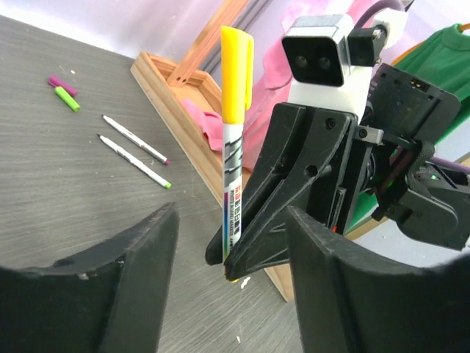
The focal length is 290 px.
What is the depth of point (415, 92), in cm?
22.0
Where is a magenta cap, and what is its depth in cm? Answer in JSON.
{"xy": [54, 81], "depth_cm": 43.5}
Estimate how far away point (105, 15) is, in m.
0.584
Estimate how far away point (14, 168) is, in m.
0.319
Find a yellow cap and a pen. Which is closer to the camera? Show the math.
Yellow cap: at (237, 43), depth: about 12.1 cm
Pen: at (139, 165), depth: about 44.8 cm
Compare the depths: 12.1 < 44.8
Closer to the camera: yellow cap
